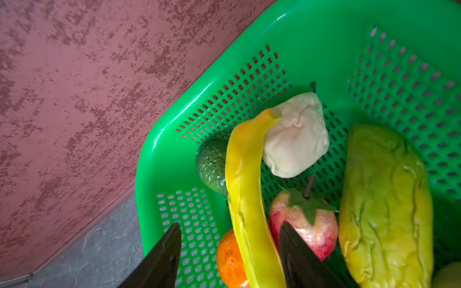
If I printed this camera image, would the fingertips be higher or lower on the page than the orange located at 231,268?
higher

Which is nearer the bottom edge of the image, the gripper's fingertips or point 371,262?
point 371,262

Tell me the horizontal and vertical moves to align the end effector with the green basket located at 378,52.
0.108 meters right; 0.088 meters up

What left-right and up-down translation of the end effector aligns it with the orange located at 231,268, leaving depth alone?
0.005 meters right; 0.090 meters down

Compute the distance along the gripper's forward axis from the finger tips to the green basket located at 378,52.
approx. 0.065 meters

